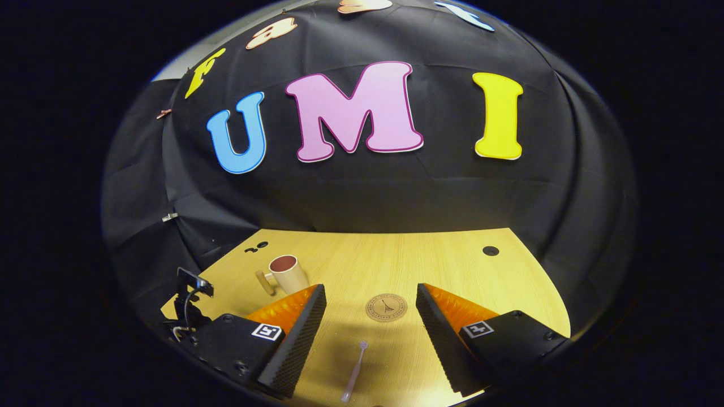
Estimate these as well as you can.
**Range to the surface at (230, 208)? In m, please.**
About 0.68m.

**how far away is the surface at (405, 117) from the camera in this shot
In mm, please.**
About 403mm.

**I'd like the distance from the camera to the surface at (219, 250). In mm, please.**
About 724mm.

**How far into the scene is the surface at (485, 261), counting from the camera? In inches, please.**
About 16in.

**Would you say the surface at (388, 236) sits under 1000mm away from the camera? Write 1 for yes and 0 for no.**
1

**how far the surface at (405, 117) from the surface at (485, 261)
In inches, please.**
About 19in.

